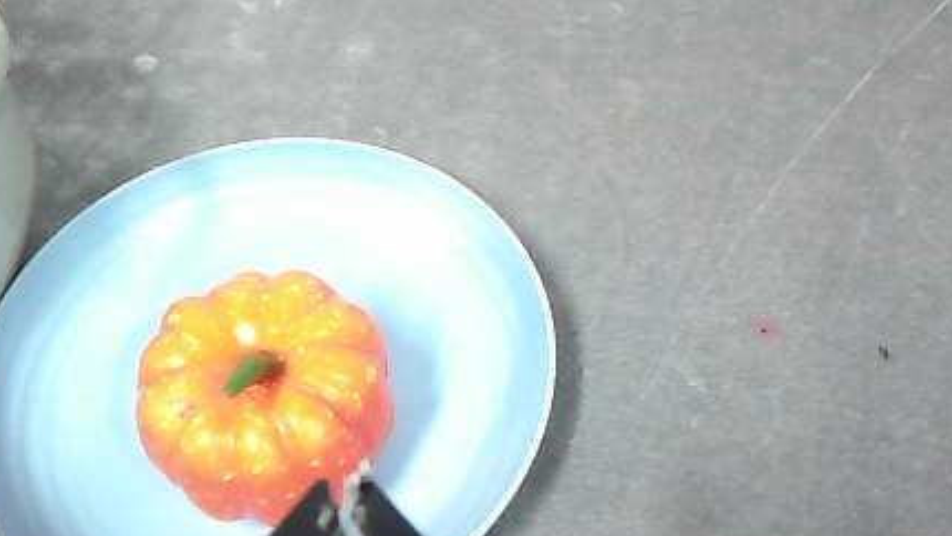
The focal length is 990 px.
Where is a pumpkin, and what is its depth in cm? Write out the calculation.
Pixel: (264, 370)
Opposite edges: (171, 479), (348, 302)
Span in the image = √((348 - 171)² + (479 - 302)²) = 250 px
Actual span ≈ 7.5 cm
Distance from the camera = focal length · actual span / span in the image = 990 · 7.5 / 250 = 29.7 cm
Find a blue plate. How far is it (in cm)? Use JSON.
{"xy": [76, 508], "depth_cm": 33.3}
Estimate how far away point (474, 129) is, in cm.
41.6
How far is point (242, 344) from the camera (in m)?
0.300
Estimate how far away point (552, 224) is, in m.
0.382
